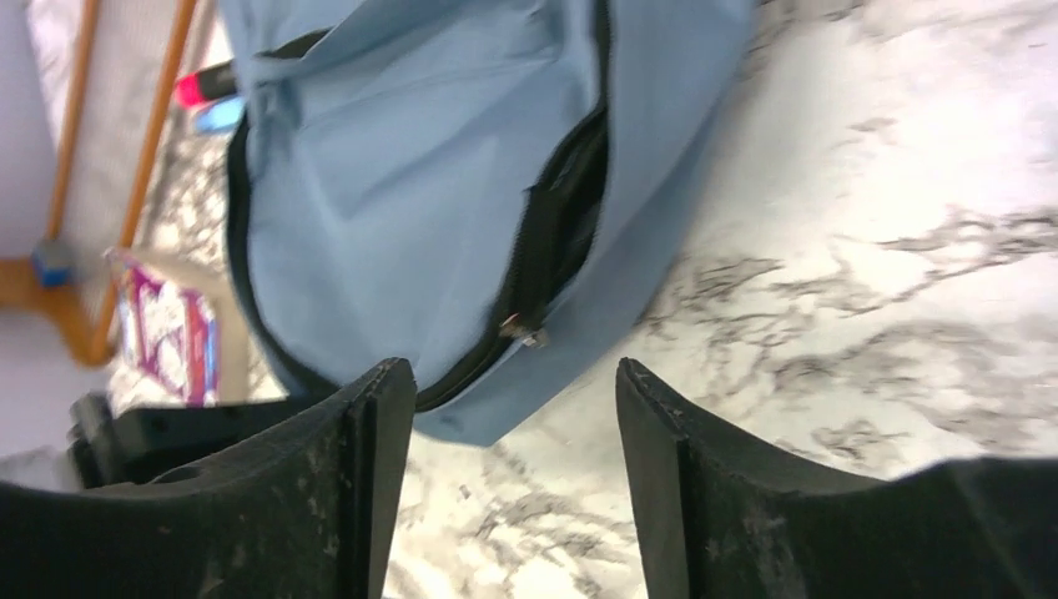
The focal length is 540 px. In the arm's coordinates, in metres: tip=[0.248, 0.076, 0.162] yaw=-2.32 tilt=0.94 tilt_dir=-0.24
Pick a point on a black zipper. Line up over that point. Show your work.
Black zipper: pixel (557, 231)
Where the gripper would land: (689, 317)
Error right in the image ≈ -0.014 m
Error up in the image ≈ 0.040 m
Image right, in the arm's axes = (cos(yaw), sin(yaw)) = (cos(-2.32), sin(-2.32)) = (-0.681, -0.732)
Image up, in the arm's axes = (-sin(yaw), cos(yaw)) = (0.732, -0.681)
Move = error right · image right + error up · image up = -0.014 · (-0.681, -0.732) + 0.040 · (0.732, -0.681) = (0.039, -0.017) m
New position = tip + move = (0.248, 0.076) + (0.039, -0.017) = (0.287, 0.059) m
Length of the move = √(0.039² + (-0.017)²) = 0.043 m
Lined up before moving (within 0.02 m)? 0.043 ≥ 0.02, so no
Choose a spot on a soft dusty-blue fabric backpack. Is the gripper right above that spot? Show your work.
Soft dusty-blue fabric backpack: pixel (468, 149)
Where the gripper would land: (689, 317)
Error right in the image ≈ -0.085 m
Error up in the image ≈ 0.082 m
Image right, in the arm's axes = (cos(yaw), sin(yaw)) = (cos(-2.32), sin(-2.32)) = (-0.681, -0.732)
Image up, in the arm's axes = (-sin(yaw), cos(yaw)) = (0.732, -0.681)
Move = error right · image right + error up · image up = -0.085 · (-0.681, -0.732) + 0.082 · (0.732, -0.681) = (0.118, 0.006) m
New position = tip + move = (0.248, 0.076) + (0.118, 0.006) = (0.366, 0.082) m
Length of the move = √(0.118² + 0.006²) = 0.118 m
Lined up (within 0.02 m)? 0.118 ≥ 0.02, so no
